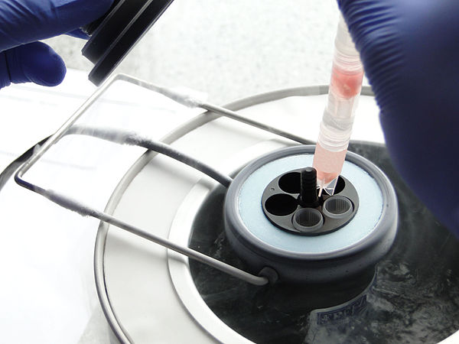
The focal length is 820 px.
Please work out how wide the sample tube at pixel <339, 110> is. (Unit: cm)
1.2 cm.
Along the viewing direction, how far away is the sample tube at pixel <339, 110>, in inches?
13.4 in.
